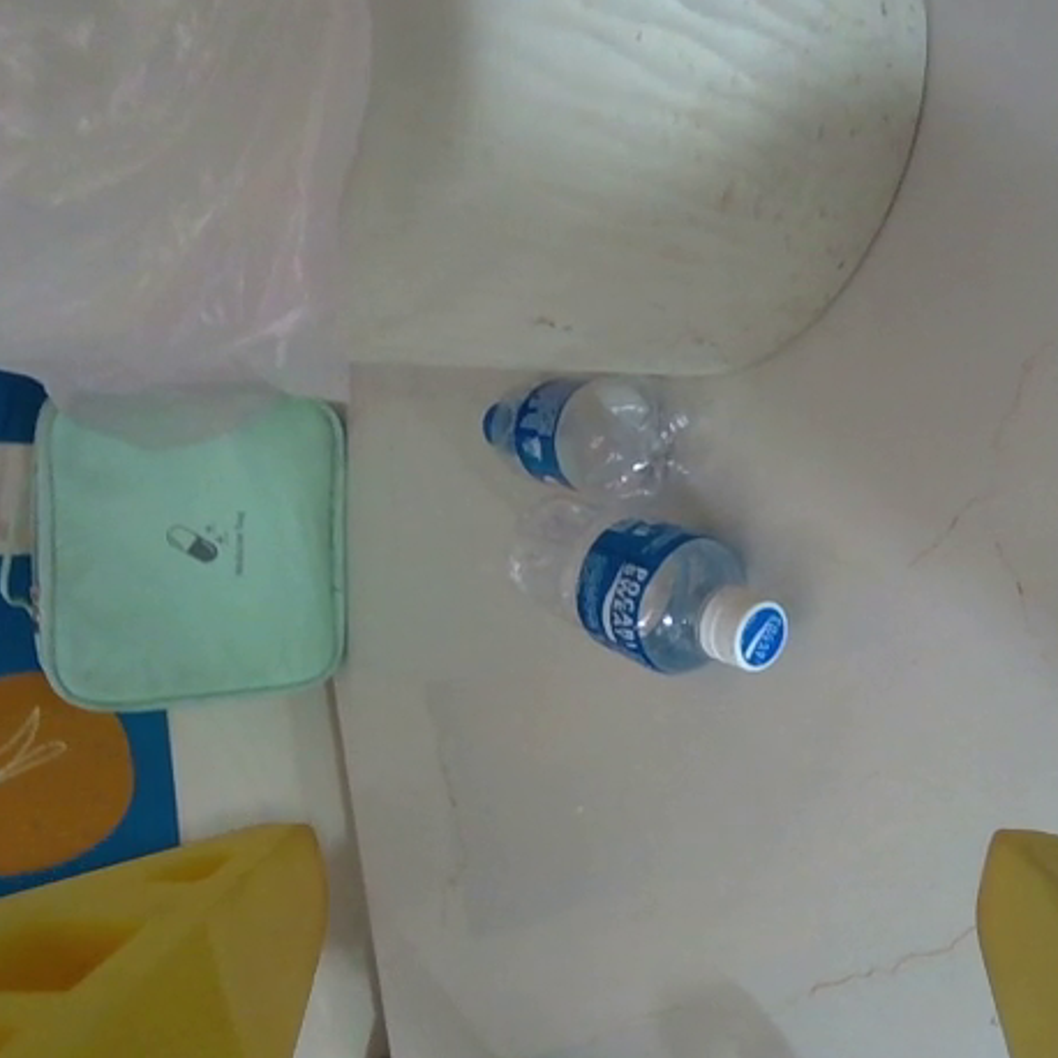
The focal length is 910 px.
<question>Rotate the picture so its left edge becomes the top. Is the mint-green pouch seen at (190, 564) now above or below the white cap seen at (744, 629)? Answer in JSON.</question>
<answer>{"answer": "above"}</answer>
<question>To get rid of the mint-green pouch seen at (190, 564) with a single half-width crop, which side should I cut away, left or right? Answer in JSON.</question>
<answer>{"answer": "left"}</answer>
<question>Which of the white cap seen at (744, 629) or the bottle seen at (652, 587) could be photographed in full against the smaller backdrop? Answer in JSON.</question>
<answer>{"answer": "the white cap"}</answer>
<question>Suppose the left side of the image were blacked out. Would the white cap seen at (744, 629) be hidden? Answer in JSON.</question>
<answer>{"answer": "no"}</answer>
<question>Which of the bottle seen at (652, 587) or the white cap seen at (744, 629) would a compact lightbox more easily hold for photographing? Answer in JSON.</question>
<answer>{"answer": "the white cap"}</answer>
